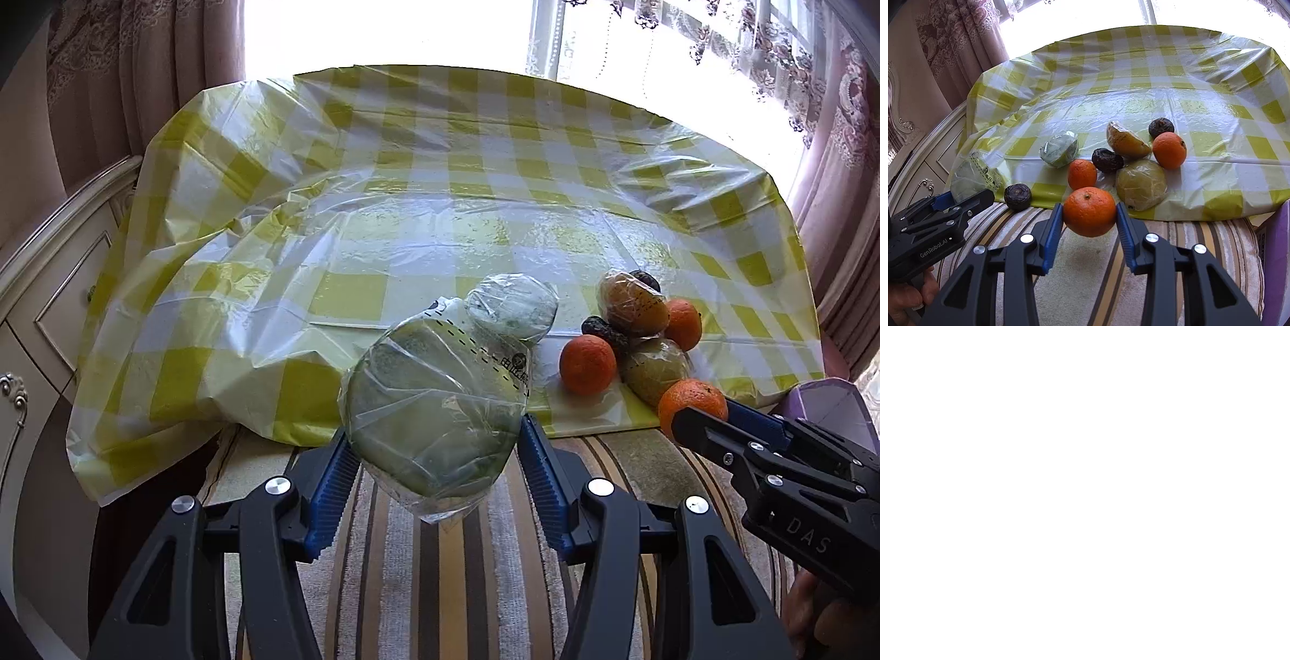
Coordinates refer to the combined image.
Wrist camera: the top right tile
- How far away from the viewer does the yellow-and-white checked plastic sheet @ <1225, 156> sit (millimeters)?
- Around 171mm
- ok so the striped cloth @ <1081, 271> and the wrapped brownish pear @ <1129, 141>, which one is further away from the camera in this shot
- The wrapped brownish pear
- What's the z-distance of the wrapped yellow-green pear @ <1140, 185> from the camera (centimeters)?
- Around 15.8cm
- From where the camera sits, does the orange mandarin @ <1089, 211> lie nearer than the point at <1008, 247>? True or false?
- False
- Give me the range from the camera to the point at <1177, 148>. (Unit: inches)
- Around 6.4in
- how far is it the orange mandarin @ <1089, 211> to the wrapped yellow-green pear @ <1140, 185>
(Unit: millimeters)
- Around 74mm
